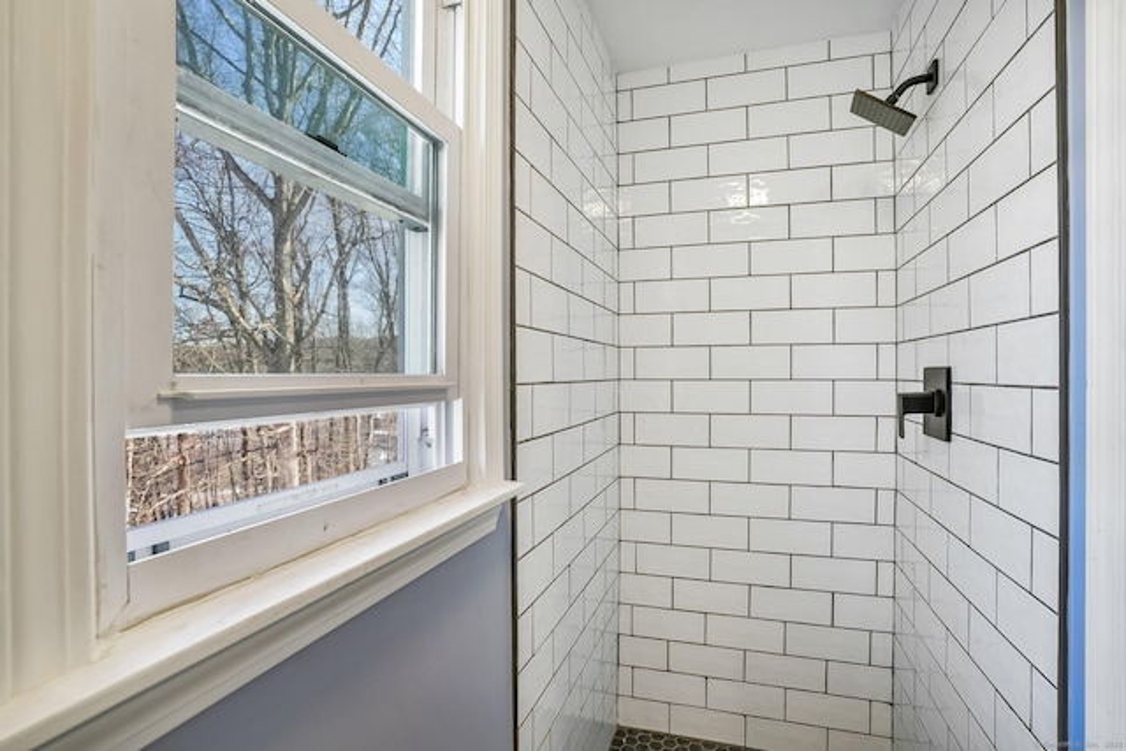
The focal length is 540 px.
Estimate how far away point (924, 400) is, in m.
1.21
